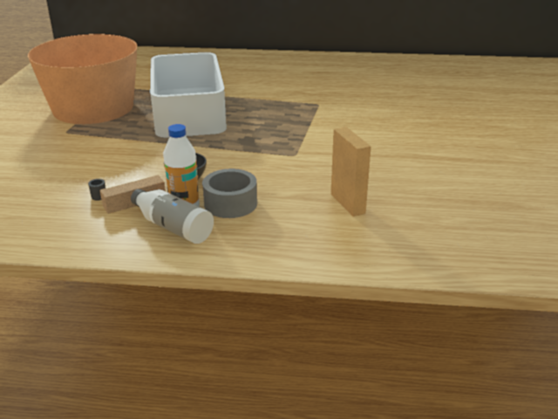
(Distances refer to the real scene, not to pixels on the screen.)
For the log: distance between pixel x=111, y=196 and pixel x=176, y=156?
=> 14.9 cm
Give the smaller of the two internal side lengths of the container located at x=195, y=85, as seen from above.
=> 14.8 cm
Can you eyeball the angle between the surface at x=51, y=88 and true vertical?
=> 11°
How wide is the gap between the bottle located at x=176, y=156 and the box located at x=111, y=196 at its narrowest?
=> 1.9 cm
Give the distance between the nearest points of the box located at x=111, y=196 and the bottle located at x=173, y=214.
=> 1.1 cm
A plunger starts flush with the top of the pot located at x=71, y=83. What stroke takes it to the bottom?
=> 14.0 cm
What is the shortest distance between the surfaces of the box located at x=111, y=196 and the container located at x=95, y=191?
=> 2.2 cm
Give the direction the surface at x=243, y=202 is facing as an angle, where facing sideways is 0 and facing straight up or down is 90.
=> 0°
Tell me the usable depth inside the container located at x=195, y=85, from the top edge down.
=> 9.0 cm
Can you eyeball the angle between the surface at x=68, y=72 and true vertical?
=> 8°
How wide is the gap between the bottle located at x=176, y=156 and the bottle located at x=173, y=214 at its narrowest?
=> 0.7 cm
